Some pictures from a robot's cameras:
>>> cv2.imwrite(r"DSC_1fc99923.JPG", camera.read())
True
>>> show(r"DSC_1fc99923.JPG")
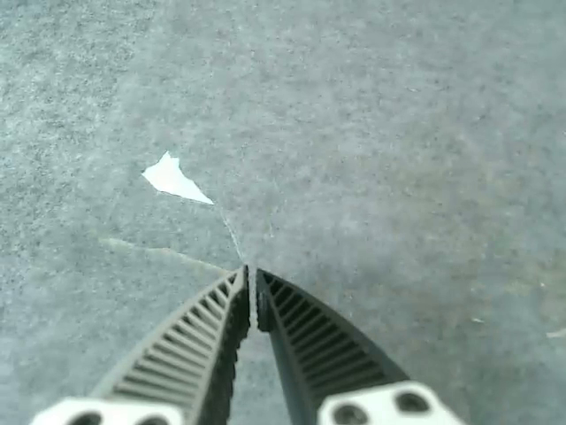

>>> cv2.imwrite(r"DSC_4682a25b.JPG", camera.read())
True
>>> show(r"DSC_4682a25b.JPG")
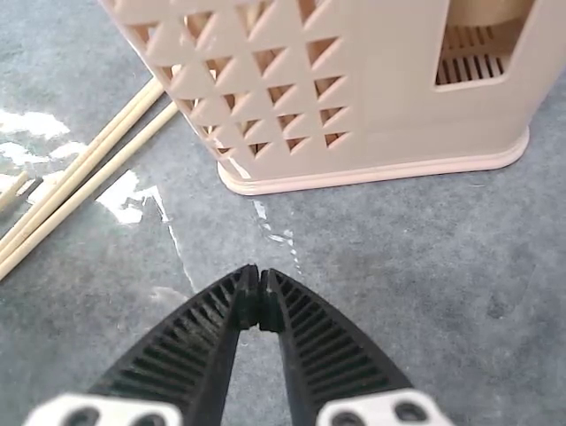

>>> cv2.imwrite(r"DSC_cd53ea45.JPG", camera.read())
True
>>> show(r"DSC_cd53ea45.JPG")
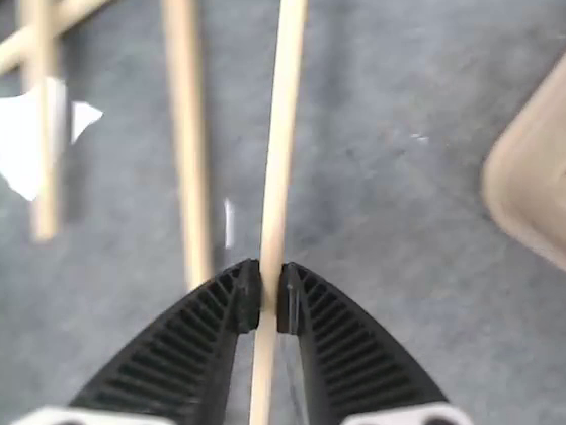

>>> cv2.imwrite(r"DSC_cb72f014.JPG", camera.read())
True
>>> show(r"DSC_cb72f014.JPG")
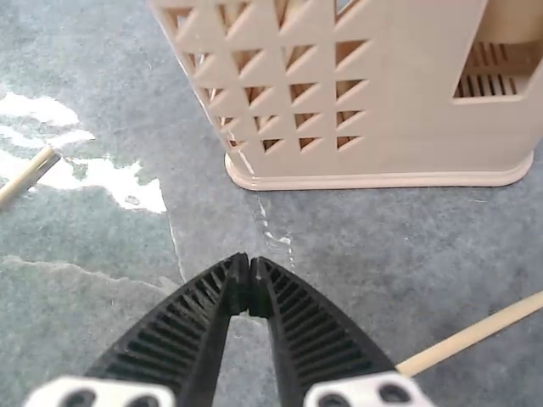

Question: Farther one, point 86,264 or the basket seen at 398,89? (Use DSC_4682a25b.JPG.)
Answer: point 86,264

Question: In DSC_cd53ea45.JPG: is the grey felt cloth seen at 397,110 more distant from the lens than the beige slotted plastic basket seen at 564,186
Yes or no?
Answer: yes

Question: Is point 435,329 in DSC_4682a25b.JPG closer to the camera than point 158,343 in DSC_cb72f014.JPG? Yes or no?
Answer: no

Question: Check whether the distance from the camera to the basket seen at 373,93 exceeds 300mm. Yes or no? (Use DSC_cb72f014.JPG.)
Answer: no

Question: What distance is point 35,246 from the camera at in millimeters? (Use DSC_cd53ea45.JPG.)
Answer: about 141mm

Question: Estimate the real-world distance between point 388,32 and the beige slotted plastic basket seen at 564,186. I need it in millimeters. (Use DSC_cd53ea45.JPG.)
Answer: about 58mm

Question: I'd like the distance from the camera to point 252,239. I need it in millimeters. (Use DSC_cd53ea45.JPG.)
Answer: about 139mm

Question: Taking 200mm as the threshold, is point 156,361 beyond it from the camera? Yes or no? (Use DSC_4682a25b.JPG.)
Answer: no

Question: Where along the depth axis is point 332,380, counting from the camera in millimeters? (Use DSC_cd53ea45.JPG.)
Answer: about 89mm

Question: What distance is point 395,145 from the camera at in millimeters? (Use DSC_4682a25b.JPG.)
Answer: about 164mm

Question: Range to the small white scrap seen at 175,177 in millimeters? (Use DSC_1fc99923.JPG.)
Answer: about 206mm

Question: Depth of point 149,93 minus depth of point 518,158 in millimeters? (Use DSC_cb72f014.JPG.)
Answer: about 74mm

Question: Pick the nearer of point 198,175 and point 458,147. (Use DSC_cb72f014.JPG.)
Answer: point 458,147

